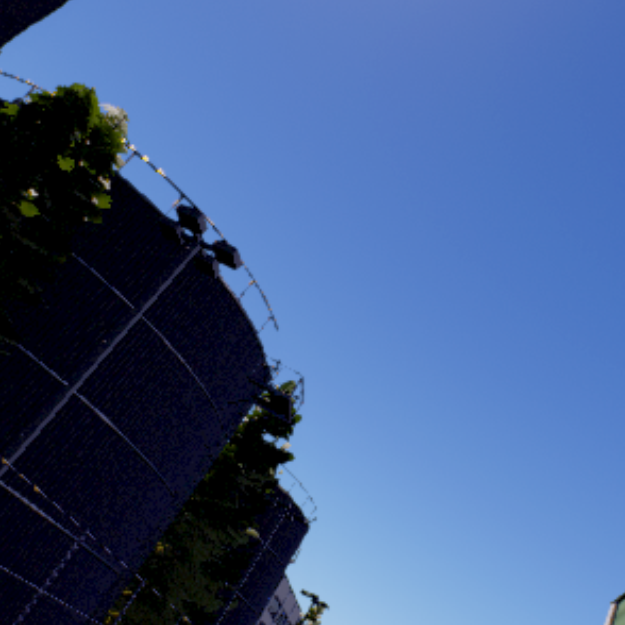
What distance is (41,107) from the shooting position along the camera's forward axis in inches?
598

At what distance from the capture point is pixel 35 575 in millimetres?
20570

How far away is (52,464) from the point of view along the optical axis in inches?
805

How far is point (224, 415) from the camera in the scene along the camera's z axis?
26622 millimetres

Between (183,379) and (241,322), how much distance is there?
314cm

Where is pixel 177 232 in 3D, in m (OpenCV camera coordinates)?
(-3.46, -2.11, 17.80)

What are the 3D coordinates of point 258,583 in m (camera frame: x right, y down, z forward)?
(-3.17, 16.28, 41.95)

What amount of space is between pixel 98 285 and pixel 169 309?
96.3 inches

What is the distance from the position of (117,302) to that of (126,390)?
2779mm

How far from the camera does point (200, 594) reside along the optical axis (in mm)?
33596

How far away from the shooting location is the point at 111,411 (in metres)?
21.7

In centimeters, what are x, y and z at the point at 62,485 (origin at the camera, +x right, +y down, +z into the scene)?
(-735, 509, 2077)

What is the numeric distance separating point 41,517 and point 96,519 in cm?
199

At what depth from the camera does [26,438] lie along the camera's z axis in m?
15.0

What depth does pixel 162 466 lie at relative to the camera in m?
24.0

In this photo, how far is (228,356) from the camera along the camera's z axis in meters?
25.3

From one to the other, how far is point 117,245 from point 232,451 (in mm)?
17554
